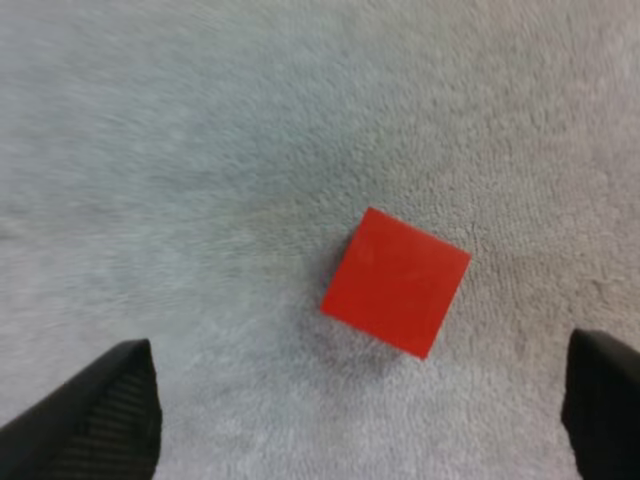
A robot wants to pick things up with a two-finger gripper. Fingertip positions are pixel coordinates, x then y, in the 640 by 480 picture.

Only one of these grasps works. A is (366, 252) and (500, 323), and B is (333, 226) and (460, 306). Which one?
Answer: B

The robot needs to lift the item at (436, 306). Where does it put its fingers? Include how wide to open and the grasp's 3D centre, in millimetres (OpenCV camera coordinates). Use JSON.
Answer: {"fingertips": [[312, 252], [459, 323]], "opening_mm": 63, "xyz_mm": [22, 15, 235]}

